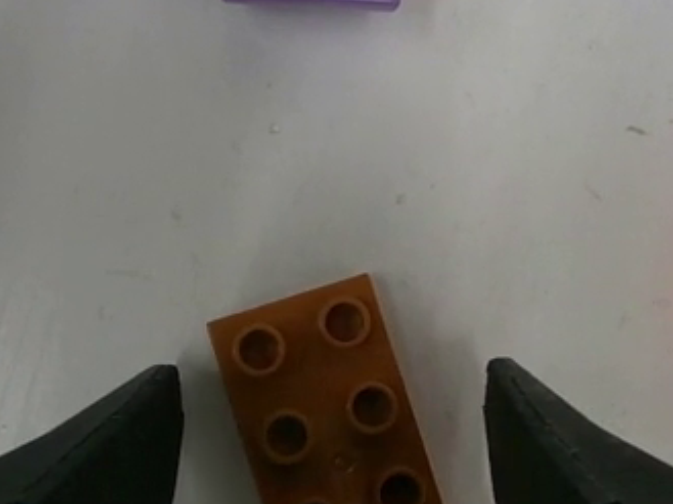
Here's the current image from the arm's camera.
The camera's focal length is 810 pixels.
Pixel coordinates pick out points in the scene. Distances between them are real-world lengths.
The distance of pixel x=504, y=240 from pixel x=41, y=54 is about 9.8cm.
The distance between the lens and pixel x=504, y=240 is 16.4cm.
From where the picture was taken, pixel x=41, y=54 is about 15.9cm away.
